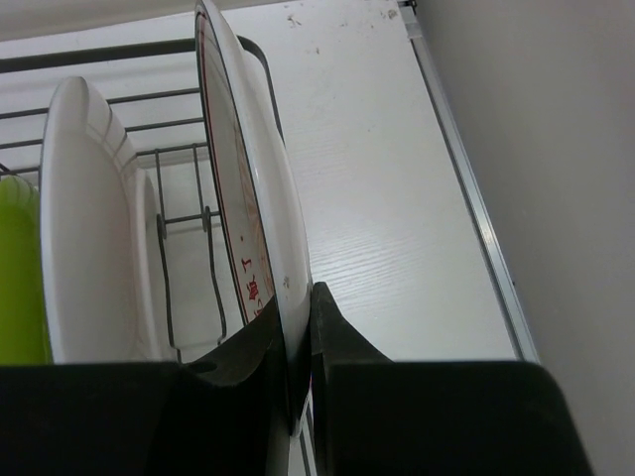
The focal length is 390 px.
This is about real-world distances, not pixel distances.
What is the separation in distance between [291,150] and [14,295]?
0.751 feet

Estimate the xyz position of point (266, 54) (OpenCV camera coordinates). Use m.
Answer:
(-0.050, -0.176, 0.366)

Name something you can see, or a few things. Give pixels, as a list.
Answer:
- patterned plate (238, 169)

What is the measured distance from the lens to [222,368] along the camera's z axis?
0.072 m

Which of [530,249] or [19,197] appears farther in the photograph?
[530,249]

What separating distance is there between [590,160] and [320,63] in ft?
0.784

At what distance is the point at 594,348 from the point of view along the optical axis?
0.303 m

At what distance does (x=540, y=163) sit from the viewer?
31.8cm

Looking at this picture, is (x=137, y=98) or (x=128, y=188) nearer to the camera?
(x=128, y=188)

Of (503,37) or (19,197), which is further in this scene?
(503,37)

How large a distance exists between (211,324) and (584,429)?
323 millimetres

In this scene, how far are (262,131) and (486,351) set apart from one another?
0.281 m

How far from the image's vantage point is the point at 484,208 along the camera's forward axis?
369 mm

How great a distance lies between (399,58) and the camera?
375 millimetres

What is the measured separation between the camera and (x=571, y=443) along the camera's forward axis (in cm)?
3.2

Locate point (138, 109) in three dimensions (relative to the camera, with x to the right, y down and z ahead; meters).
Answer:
(-0.160, -0.116, 0.344)

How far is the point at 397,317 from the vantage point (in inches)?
12.53

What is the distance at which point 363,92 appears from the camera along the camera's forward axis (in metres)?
0.364
